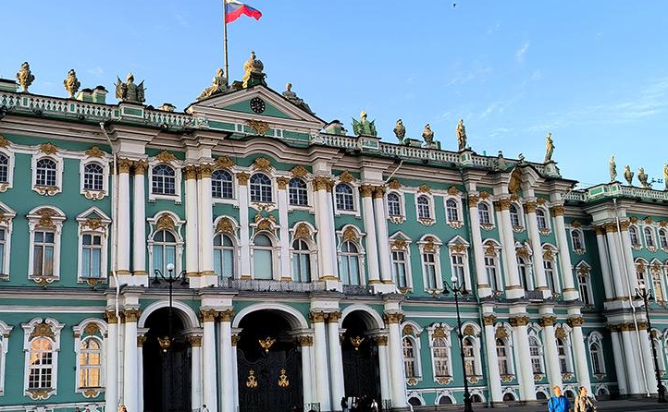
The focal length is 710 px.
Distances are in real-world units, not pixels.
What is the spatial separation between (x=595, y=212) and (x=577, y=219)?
1.58m

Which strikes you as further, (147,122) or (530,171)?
(530,171)

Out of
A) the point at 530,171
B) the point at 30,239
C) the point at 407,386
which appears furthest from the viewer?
the point at 530,171

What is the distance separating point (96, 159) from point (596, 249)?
138 feet

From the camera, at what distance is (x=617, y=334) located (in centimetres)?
5819

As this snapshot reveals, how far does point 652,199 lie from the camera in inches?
2488

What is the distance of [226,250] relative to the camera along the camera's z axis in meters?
40.4

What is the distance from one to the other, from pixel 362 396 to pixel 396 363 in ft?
9.60

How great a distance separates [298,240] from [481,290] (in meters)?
14.3

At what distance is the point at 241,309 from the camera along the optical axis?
39007 mm

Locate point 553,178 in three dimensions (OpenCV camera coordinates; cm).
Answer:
(1654, -204, 5560)

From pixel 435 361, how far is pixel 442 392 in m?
1.97

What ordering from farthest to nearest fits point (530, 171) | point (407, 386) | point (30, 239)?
point (530, 171) → point (407, 386) → point (30, 239)

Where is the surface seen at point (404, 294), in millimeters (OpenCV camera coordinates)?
(4536, 5755, 46545)

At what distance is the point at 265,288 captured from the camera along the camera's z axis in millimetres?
39969

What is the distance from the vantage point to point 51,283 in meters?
35.1

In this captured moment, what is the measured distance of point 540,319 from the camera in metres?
52.0

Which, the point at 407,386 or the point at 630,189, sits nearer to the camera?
the point at 407,386

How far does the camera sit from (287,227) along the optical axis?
42246mm

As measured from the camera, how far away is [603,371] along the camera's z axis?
190 feet

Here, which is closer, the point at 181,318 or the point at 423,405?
the point at 181,318

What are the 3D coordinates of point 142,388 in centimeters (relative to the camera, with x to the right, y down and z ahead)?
(-982, 935, 3532)

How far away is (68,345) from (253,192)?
13.8 metres
